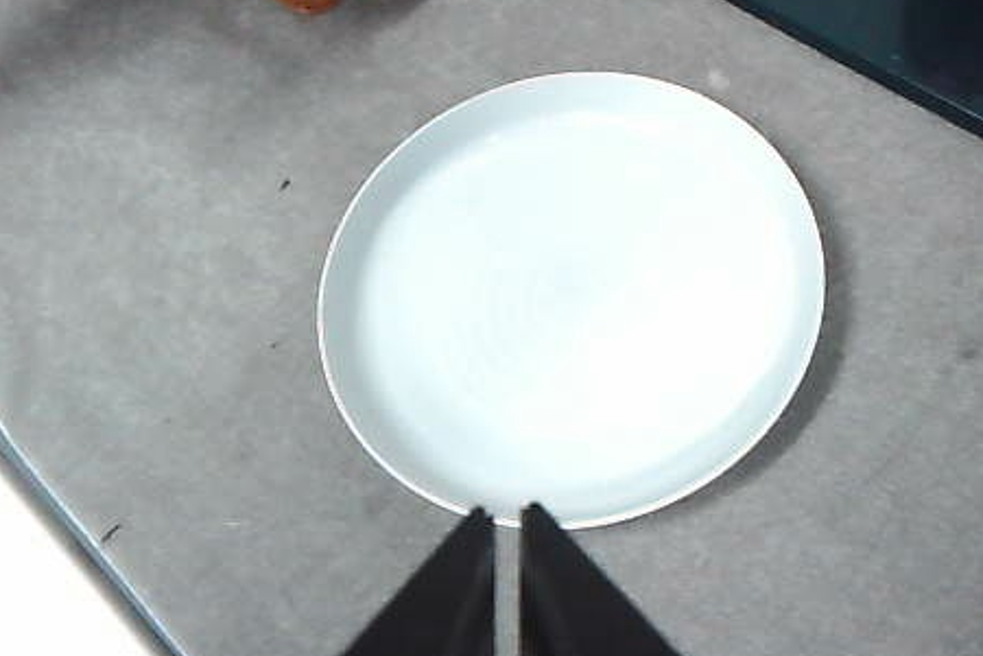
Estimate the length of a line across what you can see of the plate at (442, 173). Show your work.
Actual span: about 18.5 cm
Edges: (324, 264), (820, 330)
Span in pixels = sqrt((820 - 324)^2 + (330 - 264)^2) = 500 px
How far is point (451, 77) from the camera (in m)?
0.433
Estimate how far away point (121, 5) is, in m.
0.500
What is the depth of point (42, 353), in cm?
41.5
